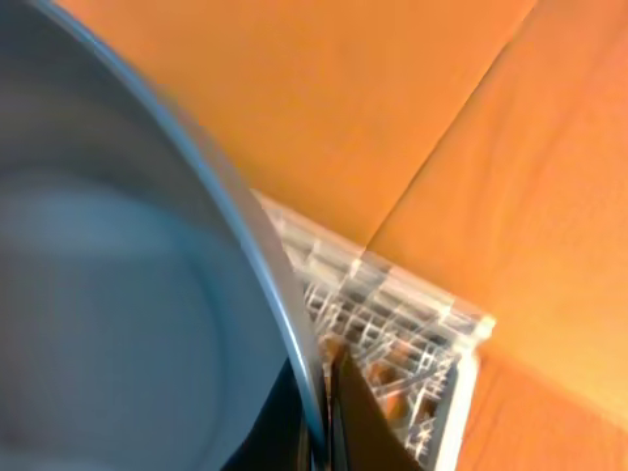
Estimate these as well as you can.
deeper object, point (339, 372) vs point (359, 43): Point (359, 43)
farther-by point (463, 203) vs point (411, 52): 72 millimetres
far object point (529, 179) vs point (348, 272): Point (348, 272)
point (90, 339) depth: 141 millimetres
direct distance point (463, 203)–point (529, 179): 55 millimetres
